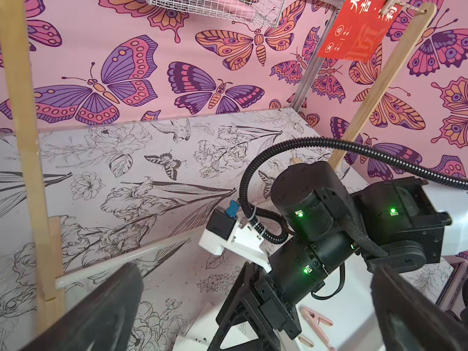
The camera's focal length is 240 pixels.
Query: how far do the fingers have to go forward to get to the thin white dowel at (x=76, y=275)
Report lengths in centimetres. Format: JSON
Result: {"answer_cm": 16.2}
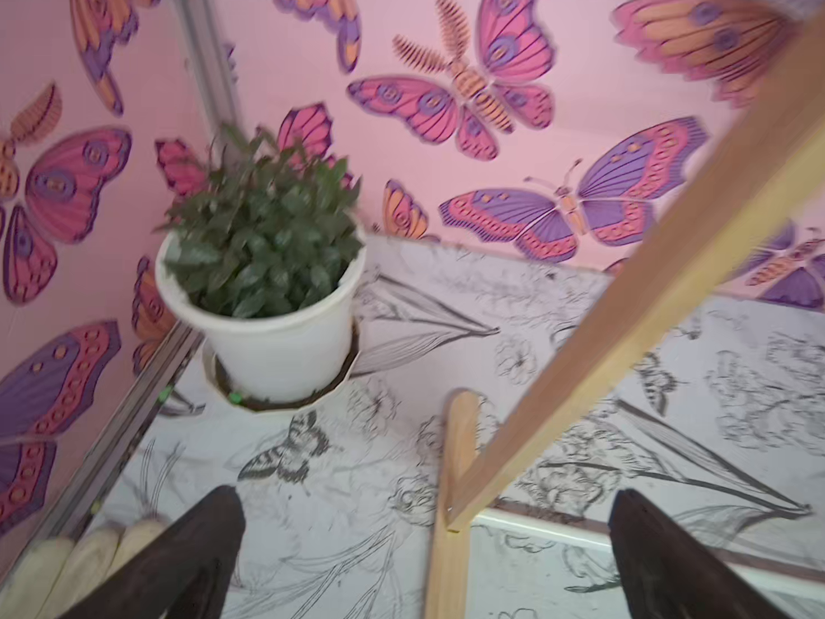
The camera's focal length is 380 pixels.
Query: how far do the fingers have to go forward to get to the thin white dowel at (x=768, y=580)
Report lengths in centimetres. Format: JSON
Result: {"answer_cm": 12.4}
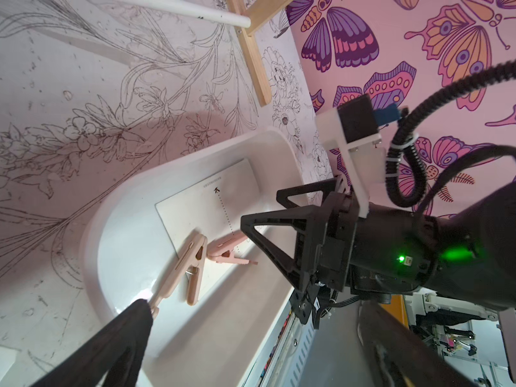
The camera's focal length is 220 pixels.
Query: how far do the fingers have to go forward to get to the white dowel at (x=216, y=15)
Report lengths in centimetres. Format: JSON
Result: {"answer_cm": 27.0}
